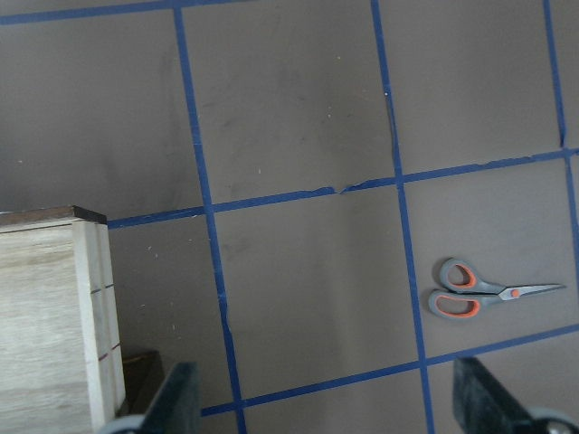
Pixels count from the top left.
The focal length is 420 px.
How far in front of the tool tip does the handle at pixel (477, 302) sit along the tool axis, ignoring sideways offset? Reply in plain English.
37.4 cm more.
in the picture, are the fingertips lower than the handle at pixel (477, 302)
Yes.
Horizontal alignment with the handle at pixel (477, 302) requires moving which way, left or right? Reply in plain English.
That's right.
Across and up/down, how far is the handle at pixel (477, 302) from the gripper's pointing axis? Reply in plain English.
You'd move 22.3 cm to the right and 8.9 cm down.
